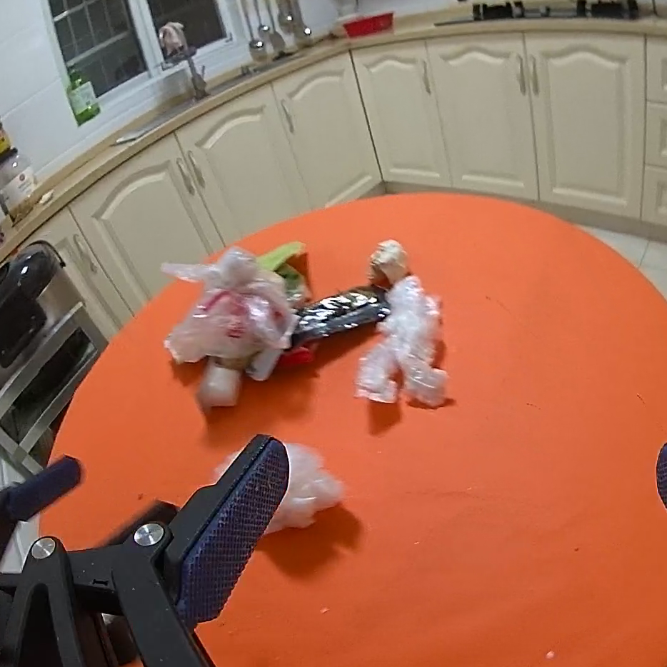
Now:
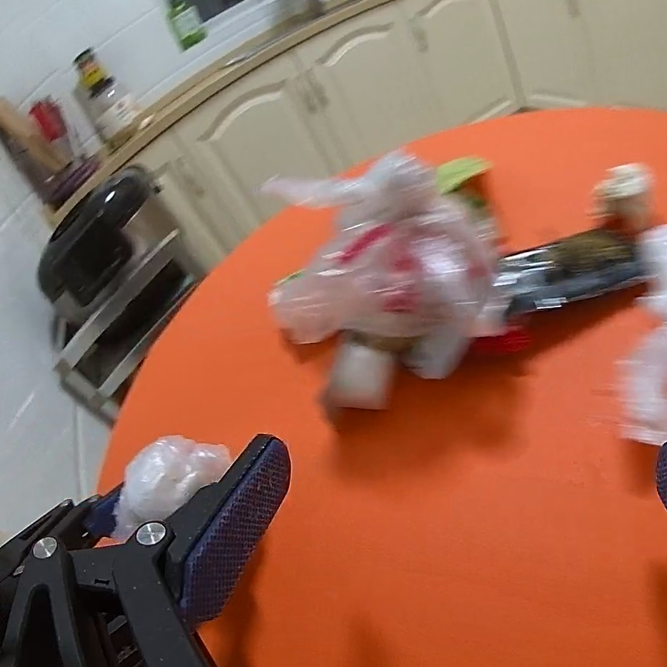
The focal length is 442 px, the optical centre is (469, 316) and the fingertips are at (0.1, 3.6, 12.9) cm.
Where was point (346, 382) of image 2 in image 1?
[213, 389]
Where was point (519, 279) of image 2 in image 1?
[312, 319]
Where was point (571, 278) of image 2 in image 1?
[341, 316]
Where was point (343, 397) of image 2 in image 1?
[211, 399]
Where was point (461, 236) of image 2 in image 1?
[272, 294]
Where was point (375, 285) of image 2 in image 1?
[223, 322]
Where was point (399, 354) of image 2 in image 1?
[242, 370]
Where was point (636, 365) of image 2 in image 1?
[370, 360]
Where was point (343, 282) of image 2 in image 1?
[206, 321]
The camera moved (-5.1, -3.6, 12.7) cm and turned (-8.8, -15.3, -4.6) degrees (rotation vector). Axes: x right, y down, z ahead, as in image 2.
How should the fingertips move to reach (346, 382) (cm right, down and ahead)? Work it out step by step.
Same point in image 1: (213, 389)
Lens distortion: too large to triangulate
Estimated depth ≈ 18.6 cm
Right of the camera ≈ -5.3 cm
Down from the camera ≈ 2.9 cm
From the fingertips = (right, down, depth) - fingertips = (-5.3, 2.9, 18.6) - (0.1, 3.6, 12.9) = (-5.4, -0.7, 5.7) cm
Would the fingertips close on that exact spot? no
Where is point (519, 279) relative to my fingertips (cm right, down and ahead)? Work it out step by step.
Same point in image 1: (312, 319)
Lens distortion: too large to triangulate
Estimated depth ≈ 19.9 cm
Right of the camera = (x - centre x) × depth / focal length = (519 - 469) × 19.9 / 442 = 2.3 cm
Down from the camera = (y - centre y) × depth / focal length = (279 - 316) × 19.9 / 442 = -1.7 cm
From the fingertips = (right, down, depth) - fingertips = (2.3, -1.7, 19.9) - (0.1, 3.6, 12.9) = (2.2, -5.3, 7.0) cm
Would the fingertips close on that exact spot? no
